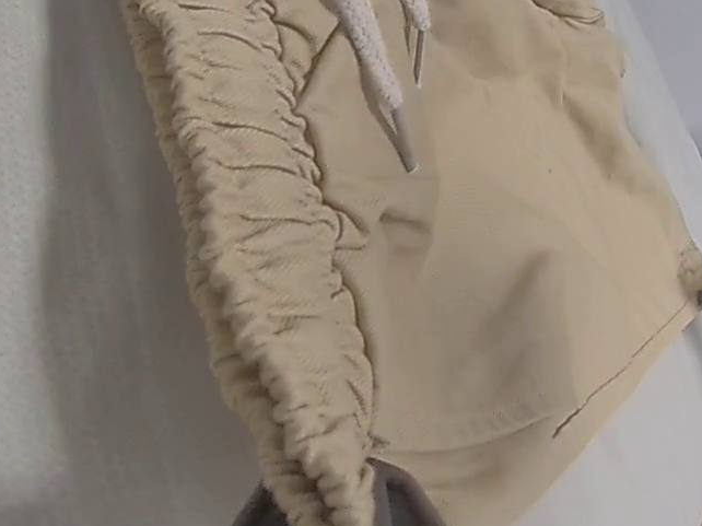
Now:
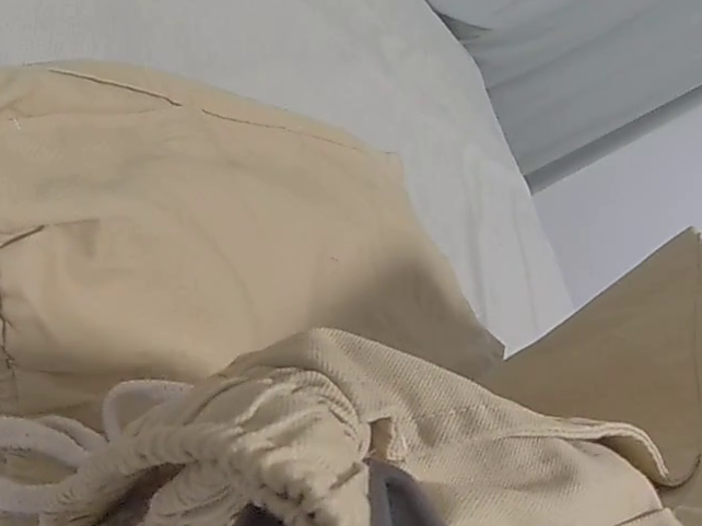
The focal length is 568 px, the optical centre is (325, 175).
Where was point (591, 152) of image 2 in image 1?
out of view
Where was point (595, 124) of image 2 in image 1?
out of view
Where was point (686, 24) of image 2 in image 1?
out of view
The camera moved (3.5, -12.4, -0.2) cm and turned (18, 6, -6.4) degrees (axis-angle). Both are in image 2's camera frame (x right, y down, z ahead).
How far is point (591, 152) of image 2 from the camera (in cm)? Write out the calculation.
Same point in image 1: out of view, so can't triangulate
Estimated depth ≈ 217.9 cm
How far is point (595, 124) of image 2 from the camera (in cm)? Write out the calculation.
Same point in image 1: out of view, so can't triangulate
Estimated depth ≈ 207.1 cm
